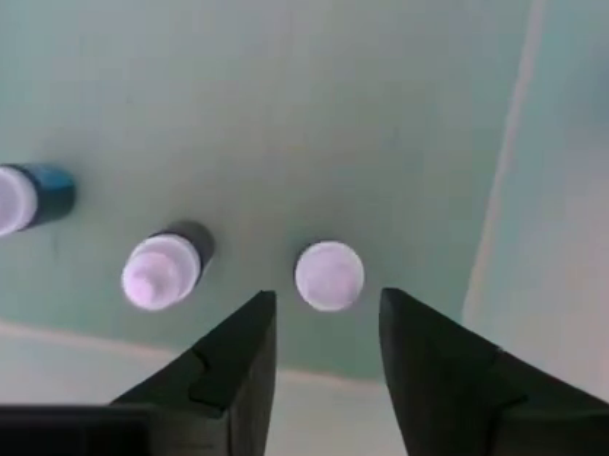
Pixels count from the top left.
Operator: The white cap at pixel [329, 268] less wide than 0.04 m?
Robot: Yep
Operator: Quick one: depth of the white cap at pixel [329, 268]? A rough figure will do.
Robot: The white cap at pixel [329, 268] lies at roughly 12 cm from the camera.
